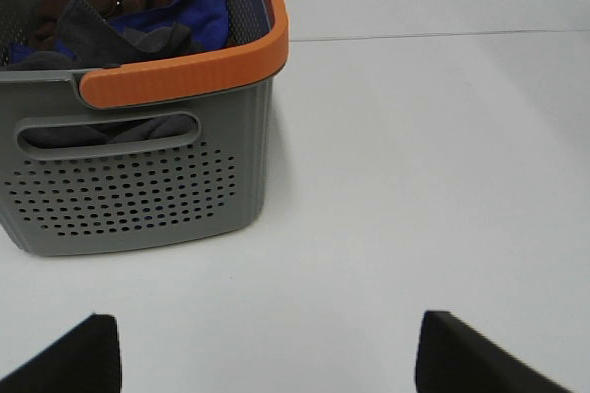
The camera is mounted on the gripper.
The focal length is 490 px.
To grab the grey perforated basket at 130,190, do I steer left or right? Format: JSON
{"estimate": "left"}

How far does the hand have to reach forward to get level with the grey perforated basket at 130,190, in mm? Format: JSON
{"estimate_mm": 265}

